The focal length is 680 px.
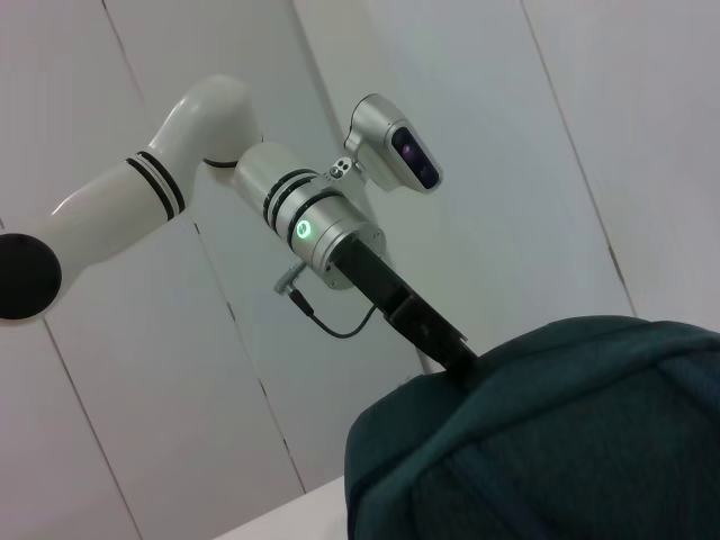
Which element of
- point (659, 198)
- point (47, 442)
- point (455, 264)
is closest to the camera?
point (659, 198)

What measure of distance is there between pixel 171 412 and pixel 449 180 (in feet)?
2.982

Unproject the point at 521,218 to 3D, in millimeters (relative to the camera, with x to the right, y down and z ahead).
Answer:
(211, -73, 935)

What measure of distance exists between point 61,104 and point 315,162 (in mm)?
590

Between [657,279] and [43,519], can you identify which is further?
[43,519]

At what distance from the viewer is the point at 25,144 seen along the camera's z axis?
1550 mm

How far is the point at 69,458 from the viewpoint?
1564 mm

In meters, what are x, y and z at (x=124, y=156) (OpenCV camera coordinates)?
(-0.565, -0.268, 1.592)

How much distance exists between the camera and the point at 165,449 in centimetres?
160.6

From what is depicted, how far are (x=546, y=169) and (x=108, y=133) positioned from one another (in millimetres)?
1126

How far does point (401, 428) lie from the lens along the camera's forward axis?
0.376m

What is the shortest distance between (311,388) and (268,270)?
0.305 m

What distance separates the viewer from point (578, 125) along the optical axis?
751 millimetres

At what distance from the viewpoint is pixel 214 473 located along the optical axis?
1625 mm

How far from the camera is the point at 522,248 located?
0.962 metres

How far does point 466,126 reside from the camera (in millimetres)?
991

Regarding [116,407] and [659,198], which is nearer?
[659,198]

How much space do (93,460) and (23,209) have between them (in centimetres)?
59.2

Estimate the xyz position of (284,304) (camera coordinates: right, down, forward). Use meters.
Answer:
(-0.202, 0.078, 1.644)

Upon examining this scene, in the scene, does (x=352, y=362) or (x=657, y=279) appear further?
(x=352, y=362)

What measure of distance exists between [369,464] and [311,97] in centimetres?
139.7

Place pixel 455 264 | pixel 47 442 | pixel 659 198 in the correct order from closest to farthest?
pixel 659 198 → pixel 455 264 → pixel 47 442

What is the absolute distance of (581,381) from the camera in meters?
0.330
